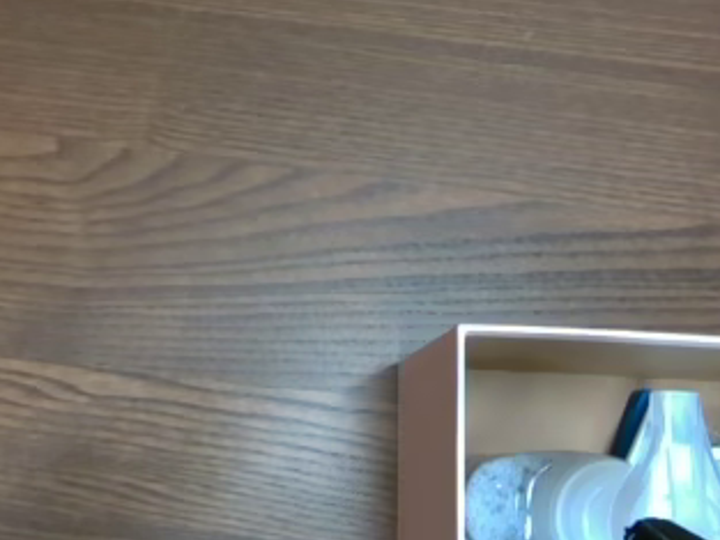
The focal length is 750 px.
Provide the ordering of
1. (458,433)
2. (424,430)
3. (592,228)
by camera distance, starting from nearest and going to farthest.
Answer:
(458,433) → (424,430) → (592,228)

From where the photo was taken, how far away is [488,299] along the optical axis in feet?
1.331

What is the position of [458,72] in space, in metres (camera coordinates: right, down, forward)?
(0.055, -0.113, 0.439)

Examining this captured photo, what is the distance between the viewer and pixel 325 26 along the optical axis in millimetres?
433

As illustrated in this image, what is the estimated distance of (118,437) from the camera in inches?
13.94

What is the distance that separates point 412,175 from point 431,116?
3.8 centimetres

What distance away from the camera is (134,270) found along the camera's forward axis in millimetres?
377

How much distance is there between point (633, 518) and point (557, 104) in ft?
0.892

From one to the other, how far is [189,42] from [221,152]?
0.070 m

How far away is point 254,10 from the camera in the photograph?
1.404 feet

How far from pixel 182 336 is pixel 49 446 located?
8.4 centimetres

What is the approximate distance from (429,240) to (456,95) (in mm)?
88

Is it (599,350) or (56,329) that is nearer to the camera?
(599,350)

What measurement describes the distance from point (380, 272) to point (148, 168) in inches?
5.35

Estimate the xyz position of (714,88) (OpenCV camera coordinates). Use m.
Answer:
(0.203, -0.105, 0.463)

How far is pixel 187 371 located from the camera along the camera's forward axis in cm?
36.8

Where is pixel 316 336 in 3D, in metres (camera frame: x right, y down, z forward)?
(-0.023, 0.034, 0.385)

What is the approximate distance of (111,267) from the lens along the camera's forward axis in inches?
14.76

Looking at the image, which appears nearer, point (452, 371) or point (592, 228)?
point (452, 371)

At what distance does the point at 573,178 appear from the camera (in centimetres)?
43.3

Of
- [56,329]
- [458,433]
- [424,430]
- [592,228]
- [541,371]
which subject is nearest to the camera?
[458,433]

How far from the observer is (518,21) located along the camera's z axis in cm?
45.4

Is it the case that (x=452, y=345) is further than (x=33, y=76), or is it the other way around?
(x=33, y=76)
